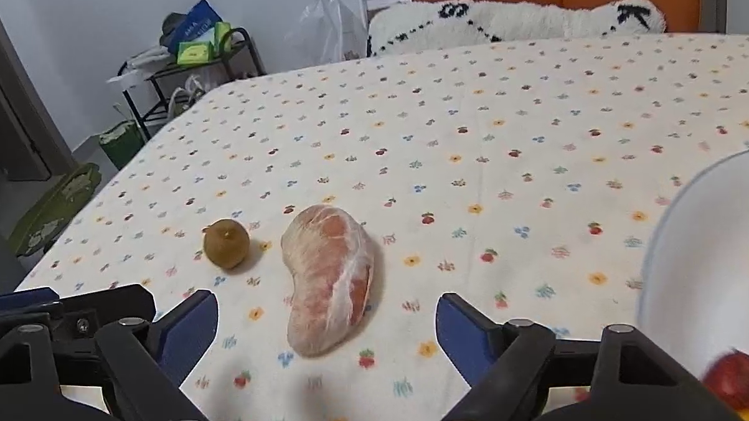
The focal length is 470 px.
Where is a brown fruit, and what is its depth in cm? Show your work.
Pixel: (226, 241)
Edges: (209, 226), (243, 259)
Size in pixels = √((243 − 209)² + (259 − 226)²) = 47 px
Real size ≈ 2.6 cm
Depth = focal length × real size ÷ size in pixels = 470 × 2.6 ÷ 47 = 26.0 cm
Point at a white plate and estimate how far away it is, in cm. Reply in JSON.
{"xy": [708, 300], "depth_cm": 13.1}
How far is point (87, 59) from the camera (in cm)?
220.6
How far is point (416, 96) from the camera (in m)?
0.357
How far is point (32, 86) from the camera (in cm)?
221.8
